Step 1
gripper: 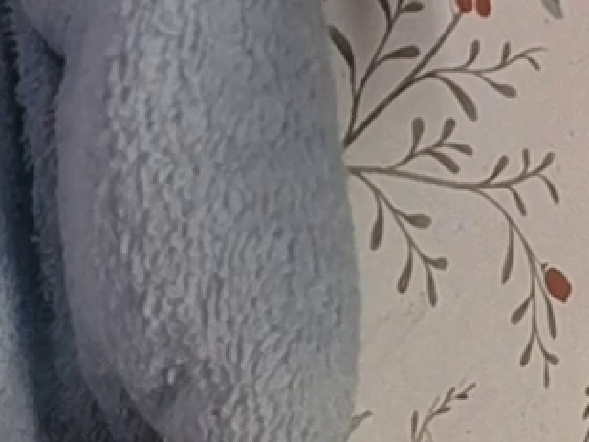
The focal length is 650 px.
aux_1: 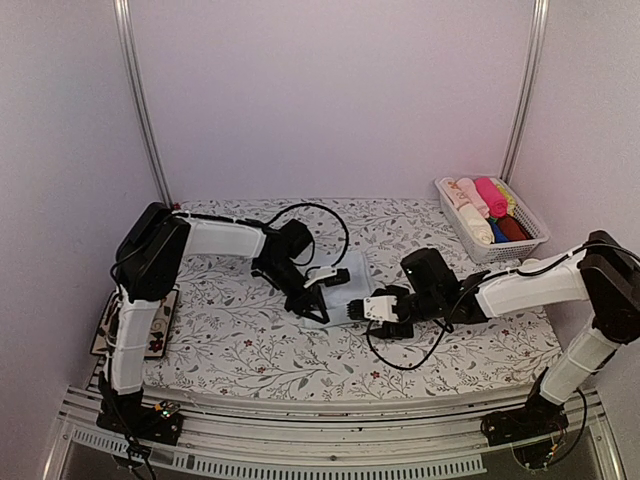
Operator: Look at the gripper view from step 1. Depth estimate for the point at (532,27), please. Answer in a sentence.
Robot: Judging by eye, the point at (532,27) is 16 centimeters from the camera.
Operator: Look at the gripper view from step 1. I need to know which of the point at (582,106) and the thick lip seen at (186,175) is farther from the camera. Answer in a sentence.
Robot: Looking at the point at (582,106) and the thick lip seen at (186,175), the one further back is the point at (582,106).
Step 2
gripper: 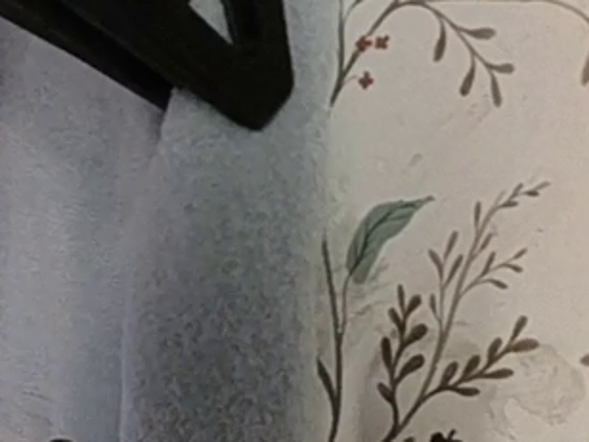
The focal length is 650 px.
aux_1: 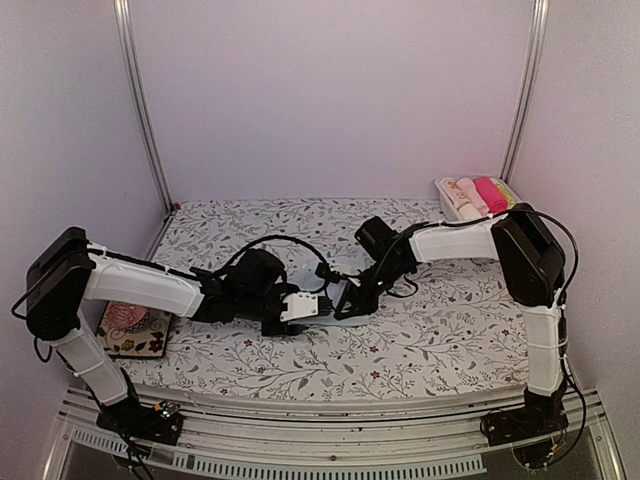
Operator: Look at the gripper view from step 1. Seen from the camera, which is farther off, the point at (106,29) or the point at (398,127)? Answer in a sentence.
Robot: Of the two, the point at (106,29) and the point at (398,127), the farther is the point at (398,127).
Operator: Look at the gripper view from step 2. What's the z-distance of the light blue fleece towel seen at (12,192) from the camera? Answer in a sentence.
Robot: The light blue fleece towel seen at (12,192) has a depth from the camera of 20 centimeters.
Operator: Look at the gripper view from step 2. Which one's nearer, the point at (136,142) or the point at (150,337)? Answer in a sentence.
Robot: When the point at (136,142) and the point at (150,337) are compared by distance to the camera, the closer is the point at (150,337).
